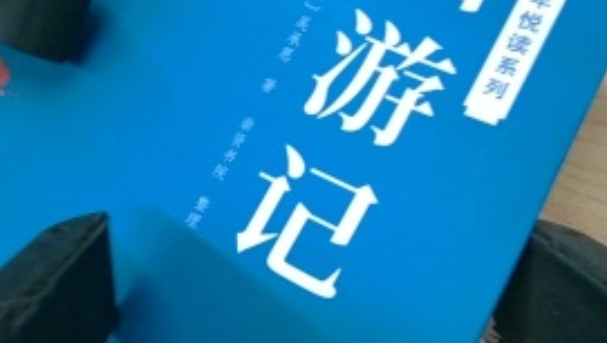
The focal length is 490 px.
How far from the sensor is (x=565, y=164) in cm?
14.0

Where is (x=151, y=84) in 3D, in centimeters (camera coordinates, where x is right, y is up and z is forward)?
(-3.7, 2.1, 11.8)

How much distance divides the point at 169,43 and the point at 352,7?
4.7cm

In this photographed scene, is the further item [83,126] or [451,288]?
[83,126]

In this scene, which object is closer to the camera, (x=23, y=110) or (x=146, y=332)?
(x=146, y=332)

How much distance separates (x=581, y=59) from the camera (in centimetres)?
10.2

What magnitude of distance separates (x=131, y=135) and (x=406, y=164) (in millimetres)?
58

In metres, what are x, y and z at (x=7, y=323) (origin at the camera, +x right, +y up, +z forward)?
(-0.037, -0.019, 0.056)

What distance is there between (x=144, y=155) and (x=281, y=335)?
0.154 ft

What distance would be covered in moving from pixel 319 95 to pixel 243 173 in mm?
26

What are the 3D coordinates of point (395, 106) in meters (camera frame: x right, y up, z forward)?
(0.019, 0.013, 0.105)

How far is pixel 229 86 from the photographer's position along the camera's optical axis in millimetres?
106

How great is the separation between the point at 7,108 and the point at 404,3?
0.101 m

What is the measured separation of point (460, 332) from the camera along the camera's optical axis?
0.267 feet

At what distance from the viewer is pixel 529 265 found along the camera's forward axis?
8.5 centimetres

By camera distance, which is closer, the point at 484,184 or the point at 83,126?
the point at 484,184

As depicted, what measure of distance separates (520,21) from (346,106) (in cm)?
3.8

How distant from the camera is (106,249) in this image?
8.6 centimetres

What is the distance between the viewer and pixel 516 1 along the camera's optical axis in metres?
0.103

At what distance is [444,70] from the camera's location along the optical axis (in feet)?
0.320

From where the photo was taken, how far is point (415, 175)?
8.9 cm
